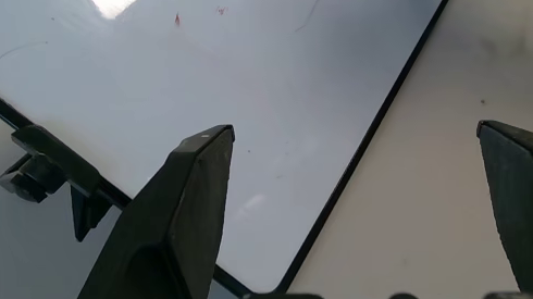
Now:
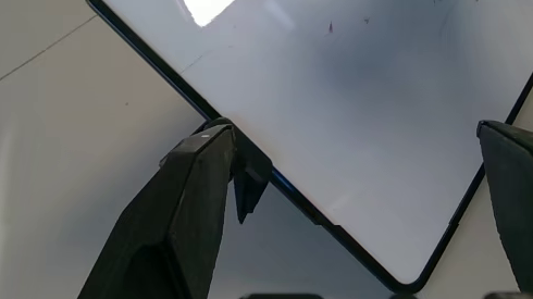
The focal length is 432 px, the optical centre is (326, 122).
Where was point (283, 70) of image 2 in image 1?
[117, 66]
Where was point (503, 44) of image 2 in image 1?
[376, 33]
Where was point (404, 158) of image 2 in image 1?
[266, 157]
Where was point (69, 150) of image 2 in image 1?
out of view
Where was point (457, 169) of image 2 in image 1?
[327, 164]
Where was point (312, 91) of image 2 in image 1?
[155, 90]
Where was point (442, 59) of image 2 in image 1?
[309, 50]
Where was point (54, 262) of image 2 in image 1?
out of view
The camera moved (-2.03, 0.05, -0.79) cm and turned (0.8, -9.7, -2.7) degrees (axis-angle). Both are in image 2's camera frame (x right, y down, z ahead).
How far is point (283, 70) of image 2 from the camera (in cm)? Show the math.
In image 1: (117, 66)
Lens distortion: small
Corrected for the turn = (117, 66) rotated by (-0.8, 9.7, 2.7) degrees = (204, 68)
Parallax in x = 204 − 283 = -79 px
Pixels from centre = 204 − 326 = -122 px
Depth = (focal length × move right − pixels from centre × move ahead) ÷ parallax = (432 × (-2.03) − (-122) × (-0.79)) ÷ (-79) = (-876.96 − 96.38) ÷ (-79) = -973.34 ÷ (-79) = 12.3 cm
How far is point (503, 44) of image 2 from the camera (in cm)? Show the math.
In image 1: (376, 33)
Lens distortion: small
Corrected for the turn = (376, 33) rotated by (-0.8, 9.7, 2.7) degrees = (456, 41)
Parallax in x = 456 − 503 = -47 px
Pixels from centre = 456 − 326 = 130 px
Depth = (focal length × move right − pixels from centre × move ahead) ÷ parallax = (432 × (-2.03) − 130 × (-0.79)) ÷ (-47) = (-876.96 − (-102.7)) ÷ (-47) = -774.26 ÷ (-47) = 16.5 cm
